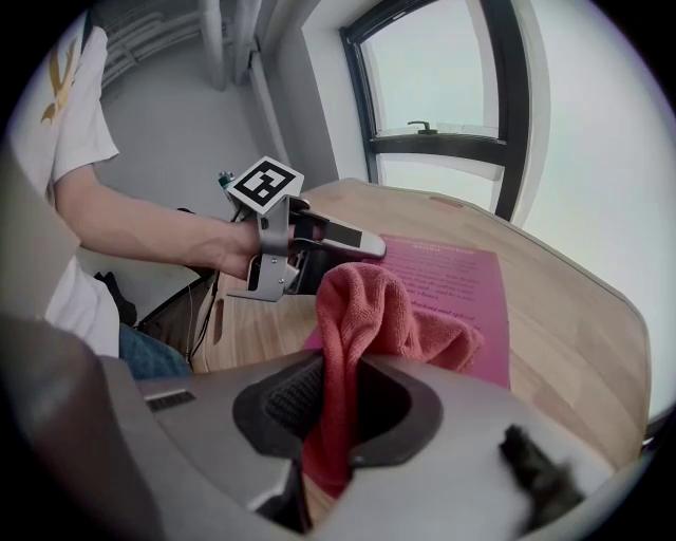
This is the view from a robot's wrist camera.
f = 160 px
Seen from the camera, pixel (210,240) lies at a depth of 13.5 cm.
Pixel (374,191) appears at a camera distance of 60.5 cm.
Measured in 3D, the distance from pixel (374,191) to pixel (257,208) is 57.3 cm.
The z-distance from the camera to pixel (257,208) is 14.0 cm.
The camera is separated from pixel (457,184) by 66.1 cm.
